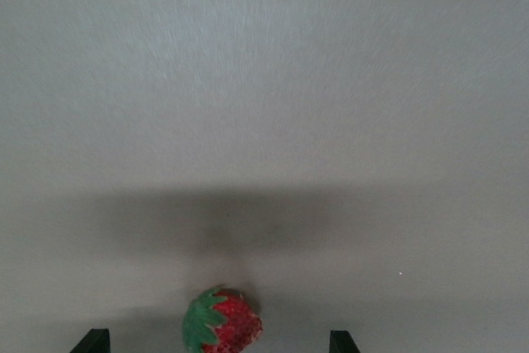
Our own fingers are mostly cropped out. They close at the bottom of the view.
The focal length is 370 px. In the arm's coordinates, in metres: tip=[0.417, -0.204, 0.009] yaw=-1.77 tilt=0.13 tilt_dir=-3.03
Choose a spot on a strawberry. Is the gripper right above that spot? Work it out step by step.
Strawberry: pixel (222, 326)
Spot straight below the gripper: (220, 338)
Gap right in the image ~ 0.001 m
Gap up in the image ~ 0.008 m
Image right, in the arm's axes = (cos(yaw), sin(yaw)) = (cos(-1.77), sin(-1.77)) = (-0.198, -0.980)
Image up, in the arm's axes = (-sin(yaw), cos(yaw)) = (0.980, -0.198)
Move = gap right * image right + gap up * image up = 0.001 * (-0.198, -0.980) + 0.008 * (0.980, -0.198) = (0.008, -0.003) m
New position = tip + move = (0.417, -0.204) + (0.008, -0.003) = (0.425, -0.207) m
Length of the move = sqrt(0.008**2 + (-0.003)**2) = 0.009 m
Lined up (within 0.02 m)? 0.009 < 0.02, so yes
